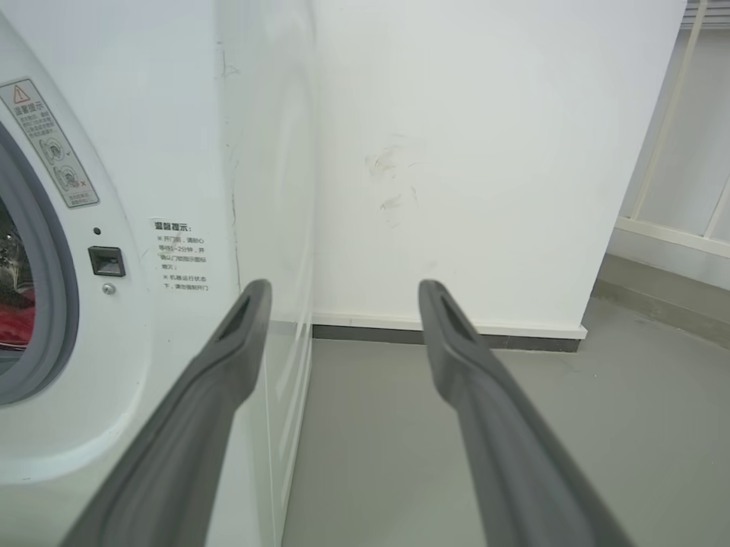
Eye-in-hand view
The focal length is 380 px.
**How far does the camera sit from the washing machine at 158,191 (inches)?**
around 8.4 inches

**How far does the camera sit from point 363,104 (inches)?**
around 30.8 inches

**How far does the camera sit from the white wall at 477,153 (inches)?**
around 32.4 inches

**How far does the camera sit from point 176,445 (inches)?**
around 2.4 inches

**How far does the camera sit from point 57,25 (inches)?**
around 6.9 inches

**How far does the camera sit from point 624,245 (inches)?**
around 56.4 inches

